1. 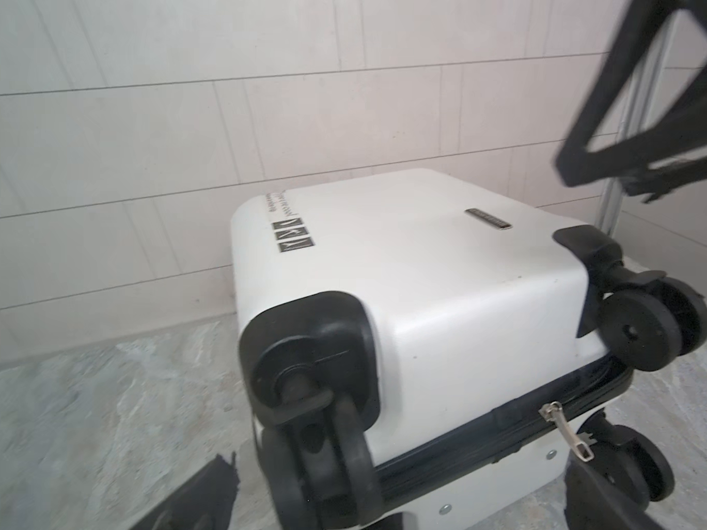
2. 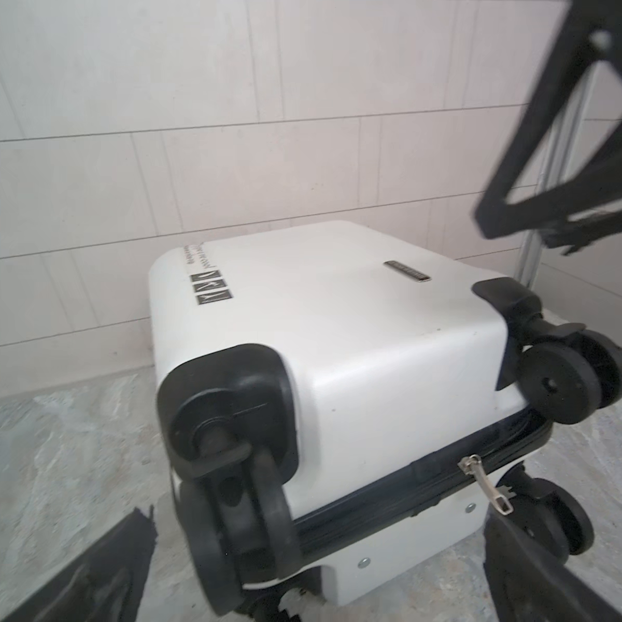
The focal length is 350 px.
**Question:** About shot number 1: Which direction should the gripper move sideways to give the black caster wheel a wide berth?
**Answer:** left

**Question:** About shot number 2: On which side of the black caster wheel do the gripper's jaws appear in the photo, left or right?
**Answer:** left

